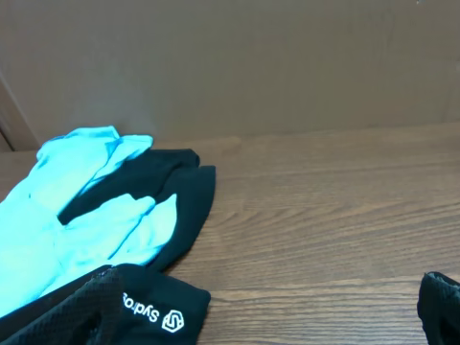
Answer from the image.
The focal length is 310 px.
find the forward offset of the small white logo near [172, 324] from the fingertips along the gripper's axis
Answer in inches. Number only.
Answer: 4.0
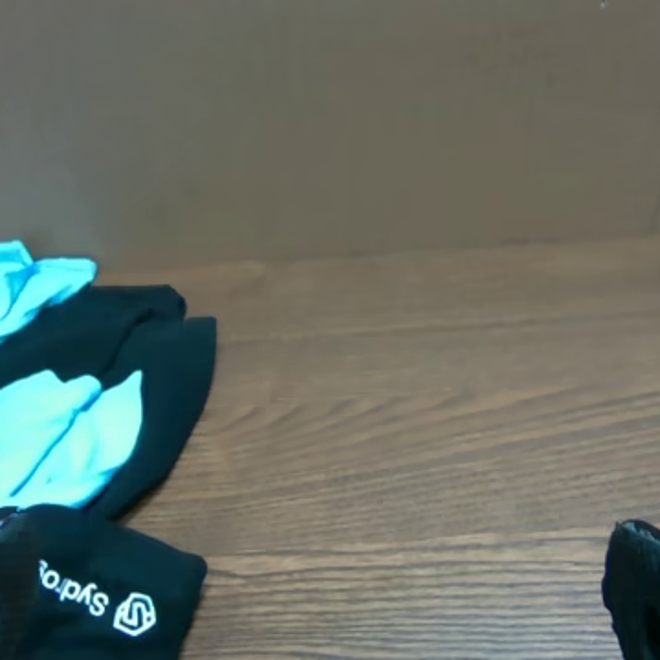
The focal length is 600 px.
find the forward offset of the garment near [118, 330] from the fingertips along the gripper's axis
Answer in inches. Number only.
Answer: 14.1
